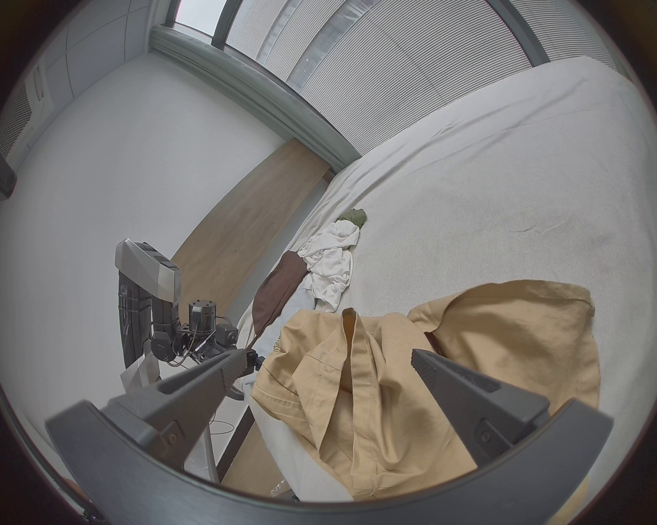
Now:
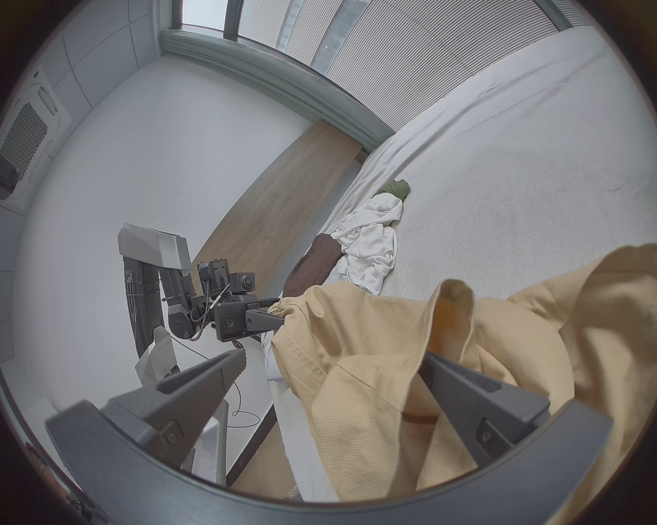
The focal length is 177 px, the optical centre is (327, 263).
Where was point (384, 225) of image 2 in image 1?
[343, 249]
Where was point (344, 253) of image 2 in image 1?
[309, 271]
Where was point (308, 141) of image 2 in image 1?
[279, 158]
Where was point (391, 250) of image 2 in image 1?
[348, 271]
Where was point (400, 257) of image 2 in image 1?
[355, 277]
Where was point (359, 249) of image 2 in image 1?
[322, 269]
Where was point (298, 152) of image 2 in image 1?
[270, 169]
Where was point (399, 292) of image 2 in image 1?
[352, 304]
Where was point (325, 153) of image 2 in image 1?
[295, 171]
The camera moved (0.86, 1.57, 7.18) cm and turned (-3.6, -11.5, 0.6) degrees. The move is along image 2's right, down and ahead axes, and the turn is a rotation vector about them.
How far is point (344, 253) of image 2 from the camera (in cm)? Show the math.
In image 1: (309, 271)
Lens distortion: small
Corrected for the turn = (309, 271) rotated by (3.6, 11.5, -0.6) degrees = (345, 260)
Disparity in y = 260 − 253 = 7 px, too small to triangulate
Estimated depth ≈ 45.0 cm
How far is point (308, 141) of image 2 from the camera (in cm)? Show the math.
In image 1: (279, 158)
Lens distortion: too large to triangulate
Estimated depth ≈ 105.9 cm
